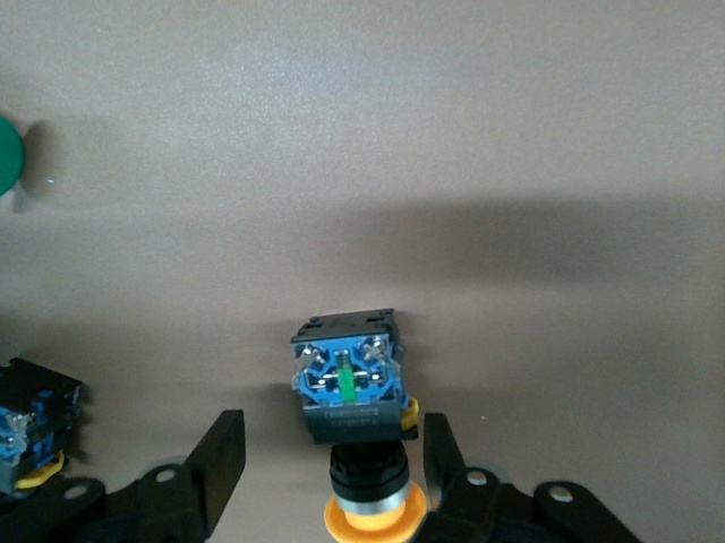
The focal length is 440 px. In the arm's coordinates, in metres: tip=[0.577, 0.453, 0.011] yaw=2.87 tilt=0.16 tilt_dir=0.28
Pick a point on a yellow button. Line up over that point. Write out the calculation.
Yellow button: pixel (352, 413)
Spot straight below the gripper: (336, 432)
Error right in the image ~ 0.009 m
Error up in the image ~ 0.019 m
Image right, in the arm's axes = (cos(yaw), sin(yaw)) = (cos(2.87), sin(2.87)) = (-0.963, 0.268)
Image up, in the arm's axes = (-sin(yaw), cos(yaw)) = (-0.268, -0.963)
Move = error right * image right + error up * image up = 0.009 * (-0.963, 0.268) + 0.019 * (-0.268, -0.963) = (-0.014, -0.016) m
Goal = tip + move = (0.577, 0.453) + (-0.014, -0.016) = (0.563, 0.437) m
Length of the move = sqrt((-0.014)**2 + (-0.016)**2) = 0.021 m
Already lined up (within 0.02 m)? 0.021 >= 0.02, so no
